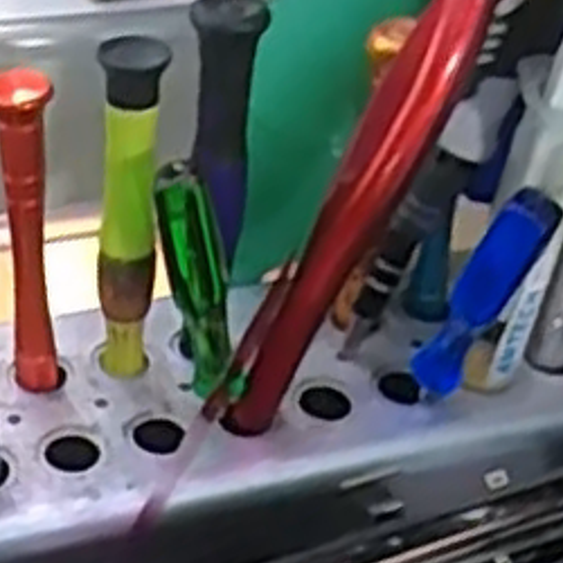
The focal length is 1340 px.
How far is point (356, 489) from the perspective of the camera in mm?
300

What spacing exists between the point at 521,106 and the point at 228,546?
115mm

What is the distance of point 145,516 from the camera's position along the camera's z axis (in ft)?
0.932

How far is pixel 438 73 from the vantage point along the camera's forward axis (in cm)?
27.9

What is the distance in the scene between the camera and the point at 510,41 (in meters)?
0.292

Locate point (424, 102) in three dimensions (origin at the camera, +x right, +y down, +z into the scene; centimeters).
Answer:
(2.9, -3.7, 28.0)

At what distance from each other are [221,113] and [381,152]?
0.035 m

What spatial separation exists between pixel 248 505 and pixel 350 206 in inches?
2.72

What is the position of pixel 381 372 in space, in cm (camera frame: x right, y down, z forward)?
(2.4, 2.2, 32.7)

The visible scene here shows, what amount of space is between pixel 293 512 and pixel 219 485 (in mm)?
17

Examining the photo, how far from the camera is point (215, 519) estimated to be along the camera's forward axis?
288 millimetres

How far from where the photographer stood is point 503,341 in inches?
12.42

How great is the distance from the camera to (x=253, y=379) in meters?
0.302

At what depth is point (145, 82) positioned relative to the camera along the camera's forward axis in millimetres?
279

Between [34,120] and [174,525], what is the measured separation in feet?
0.297

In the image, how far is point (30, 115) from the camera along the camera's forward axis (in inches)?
10.61

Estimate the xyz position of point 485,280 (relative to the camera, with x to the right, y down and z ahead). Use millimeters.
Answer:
(44, 0, 293)

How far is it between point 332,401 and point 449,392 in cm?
2.7

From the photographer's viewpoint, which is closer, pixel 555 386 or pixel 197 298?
pixel 197 298
